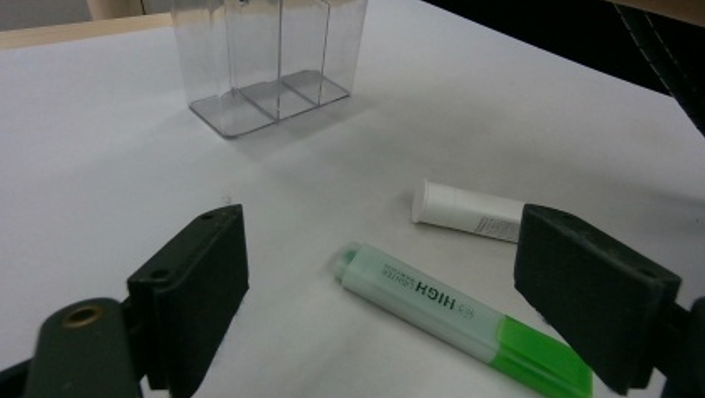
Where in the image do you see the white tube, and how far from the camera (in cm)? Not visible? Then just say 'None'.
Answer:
x=466, y=214, 20.7 centimetres
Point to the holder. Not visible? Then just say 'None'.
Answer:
x=275, y=56
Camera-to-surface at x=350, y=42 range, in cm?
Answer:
28.4 centimetres.
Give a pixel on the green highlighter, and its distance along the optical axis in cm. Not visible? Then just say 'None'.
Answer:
x=466, y=320, 16.2 centimetres
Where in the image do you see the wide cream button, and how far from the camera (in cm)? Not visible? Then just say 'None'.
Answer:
None
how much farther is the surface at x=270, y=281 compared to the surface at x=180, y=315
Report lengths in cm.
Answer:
11.2 centimetres.
